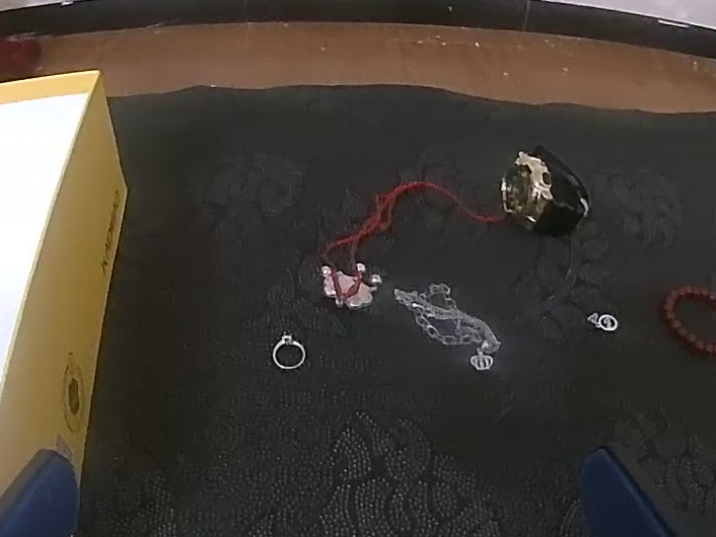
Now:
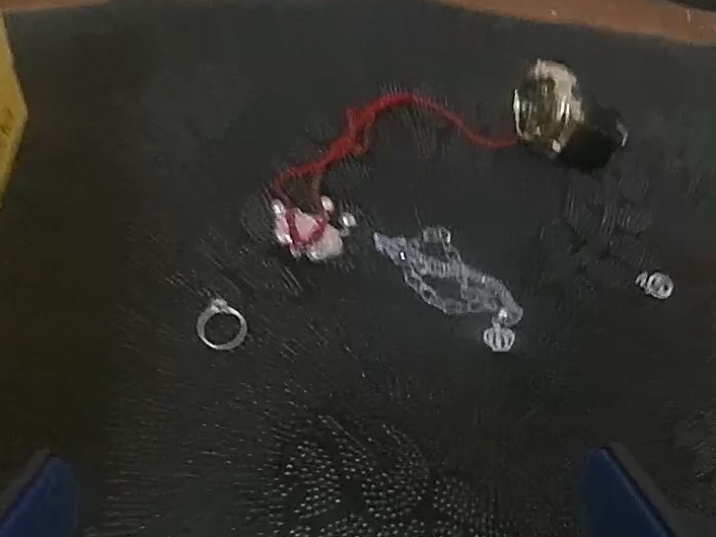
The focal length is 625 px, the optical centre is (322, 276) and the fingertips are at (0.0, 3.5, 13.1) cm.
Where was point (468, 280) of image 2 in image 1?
[461, 321]
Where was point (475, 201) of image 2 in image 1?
[470, 262]
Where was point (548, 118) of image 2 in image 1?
[526, 198]
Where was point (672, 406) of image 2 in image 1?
[612, 410]
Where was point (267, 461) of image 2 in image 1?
[322, 443]
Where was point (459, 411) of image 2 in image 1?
[452, 411]
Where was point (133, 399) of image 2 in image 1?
[227, 403]
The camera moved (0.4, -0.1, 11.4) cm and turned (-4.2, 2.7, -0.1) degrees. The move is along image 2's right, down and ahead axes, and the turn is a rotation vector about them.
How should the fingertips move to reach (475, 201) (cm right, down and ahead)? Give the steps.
Same point in image 1: (470, 262)
Lens distortion: small
With the camera's turn undone = (470, 262) rotated by (4.2, -2.7, 0.1) degrees = (440, 217)
Shift in x = 440 - 475 = -35 px
Pixels from centre = 440 - 322 = 118 px
Depth = (focal length * move right - pixels from centre * move ahead) / shift = (625 * 0.4 - 118 * 11.4) / (-35) = (250 - 1345.2) / (-35) = -1095.2 / (-35) = 31.3 cm
Right of the camera ~ 7.9 cm
Down from the camera ~ -3.9 cm
From the fingertips = (right, down, depth) - fingertips = (7.9, -3.9, 31.3) - (0.0, 3.5, 13.1) = (7.9, -7.4, 18.2) cm
Between the fingers? no
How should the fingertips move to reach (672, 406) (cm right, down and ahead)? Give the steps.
Same point in image 1: (612, 410)
Lens distortion: too large to triangulate
Depth ~ 23.8 cm
Right of the camera ~ 15.3 cm
Down from the camera ~ 5.7 cm
From the fingertips = (right, down, depth) - fingertips = (15.3, 5.7, 23.8) - (0.0, 3.5, 13.1) = (15.3, 2.2, 10.7) cm
Between the fingers? no
